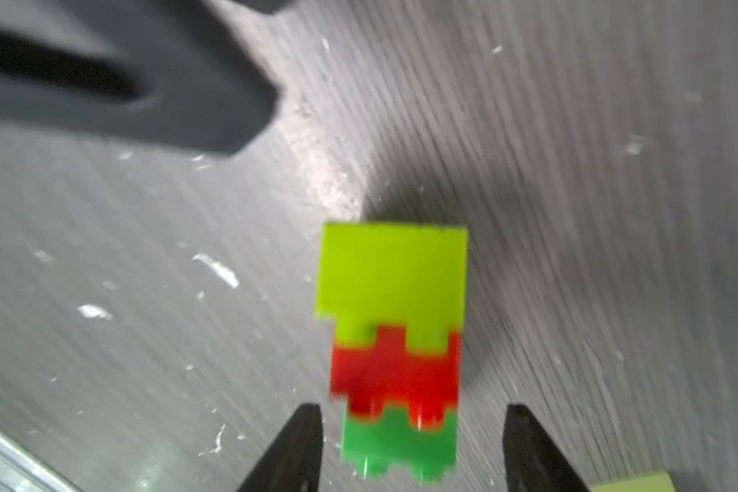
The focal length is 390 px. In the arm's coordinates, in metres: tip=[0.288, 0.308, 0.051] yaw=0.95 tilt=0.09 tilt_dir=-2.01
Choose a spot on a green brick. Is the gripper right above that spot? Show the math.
Green brick: at (390, 268)
Spot straight below the gripper: (424, 423)
Gap right in the picture ≈ -0.009 m
Gap up in the picture ≈ 0.038 m
Picture right, in the arm's axes = (cos(yaw), sin(yaw)) = (cos(0.95), sin(0.95)) = (0.582, 0.813)
Picture up, in the arm's axes = (-sin(yaw), cos(yaw)) = (-0.813, 0.582)
Move = gap right × picture right + gap up × picture up = -0.009 × (0.582, 0.813) + 0.038 × (-0.813, 0.582) = (-0.036, 0.015) m
Target = tip + move = (0.288, 0.308) + (-0.036, 0.015) = (0.252, 0.323) m
Length of the move = √((-0.036)² + 0.015²) = 0.039 m
Lined up (within 0.02 m)? 0.039 ≥ 0.02, so no
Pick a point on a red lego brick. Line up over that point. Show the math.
Red lego brick: at (378, 377)
Spot straight below the gripper: (424, 423)
Gap right in the picture ≈ -0.011 m
Gap up in the picture ≈ 0.013 m
Picture right, in the arm's axes = (cos(yaw), sin(yaw)) = (cos(0.95), sin(0.95)) = (0.582, 0.813)
Picture up, in the arm's axes = (-sin(yaw), cos(yaw)) = (-0.813, 0.582)
Move = gap right × picture right + gap up × picture up = -0.011 × (0.582, 0.813) + 0.013 × (-0.813, 0.582) = (-0.017, -0.001) m
Target = tip + move = (0.288, 0.308) + (-0.017, -0.001) = (0.271, 0.307) m
Length of the move = √((-0.017)² + (-0.001)²) = 0.017 m
Lined up before the move (within 0.02 m)? 0.017 < 0.02, so yes
